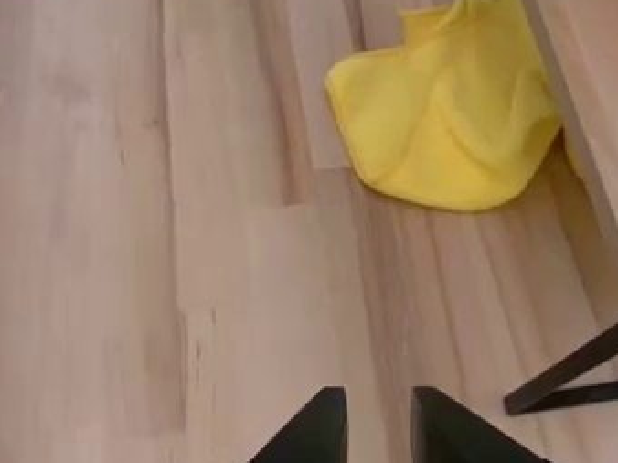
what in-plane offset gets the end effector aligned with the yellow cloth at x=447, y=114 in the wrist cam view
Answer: Shift 6.9 centimeters right and 3.6 centimeters up.
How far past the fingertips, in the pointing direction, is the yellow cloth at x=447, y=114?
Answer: Around 33.4 centimeters forward.
